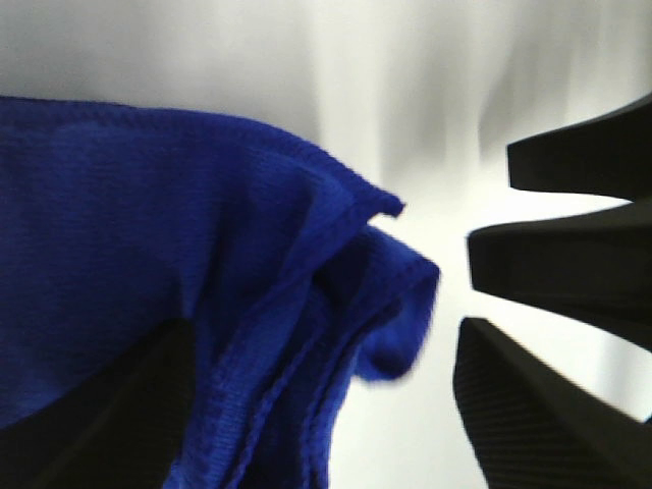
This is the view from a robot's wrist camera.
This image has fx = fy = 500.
> Determine whether the towel at 154,256 is within 2 centimetres of the end-effector fingertips.
no
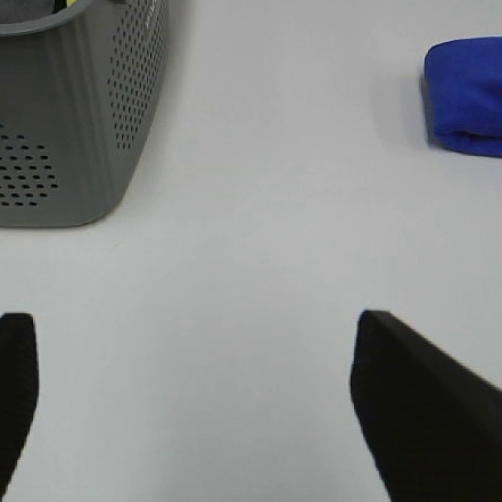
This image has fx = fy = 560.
> Determine whether the towel at 499,95 is within 27 centimetres of the end-effector fingertips.
no
